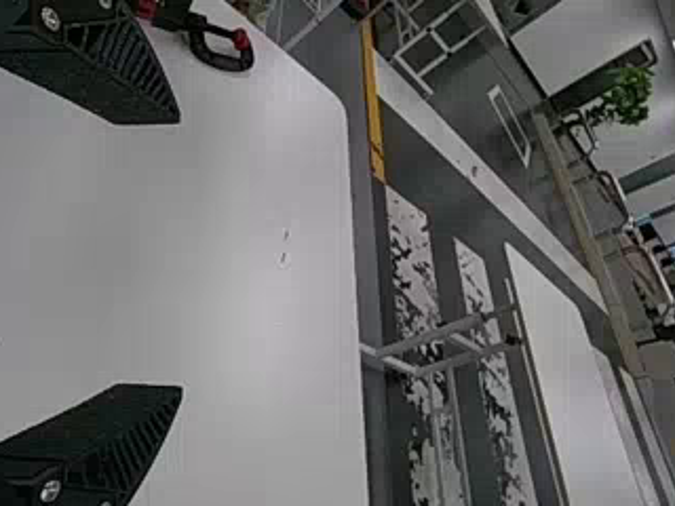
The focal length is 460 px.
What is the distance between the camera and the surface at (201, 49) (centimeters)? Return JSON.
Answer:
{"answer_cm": 62.4}
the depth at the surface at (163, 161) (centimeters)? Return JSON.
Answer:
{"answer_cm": 51.5}
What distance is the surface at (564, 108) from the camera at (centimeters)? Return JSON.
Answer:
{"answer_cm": 791.9}
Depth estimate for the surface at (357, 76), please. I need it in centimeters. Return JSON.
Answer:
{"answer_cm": 295.4}
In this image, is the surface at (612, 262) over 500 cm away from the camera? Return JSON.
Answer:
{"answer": true}
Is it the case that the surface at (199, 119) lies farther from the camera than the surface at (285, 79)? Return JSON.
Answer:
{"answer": false}
